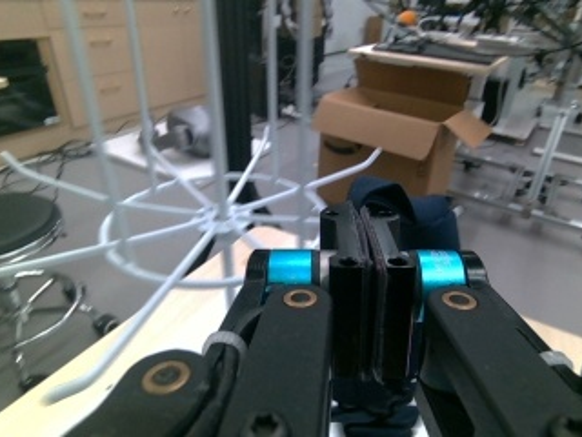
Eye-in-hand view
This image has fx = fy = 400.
### depth of the spot at pixel (x=417, y=53)
In feet, please.
5.5 ft.

### How long would a straight line from the spot at pixel (x=522, y=257) to the spot at pixel (x=493, y=90) be? In feet, please.
5.6 ft.

### The spot at pixel (x=402, y=310) or the spot at pixel (x=522, y=257): which one is farther away from the camera?
The spot at pixel (x=522, y=257).

### What distance separates the spot at pixel (x=561, y=144) from the camera? In feet, please.
9.3 ft.

### depth of the spot at pixel (x=68, y=139)
In feet, please.
8.2 ft.

### What is the Euclidean distance between the spot at pixel (x=402, y=310) and the spot at pixel (x=117, y=46)? In feet, please.
9.6 ft.

### How far apart, point to point, are the spot at pixel (x=417, y=53) and the spot at pixel (x=68, y=139)? In feet, please.
6.8 ft.

### 6.7 ft — is the spot at pixel (x=117, y=46) closer than that to the camera?
Nope.

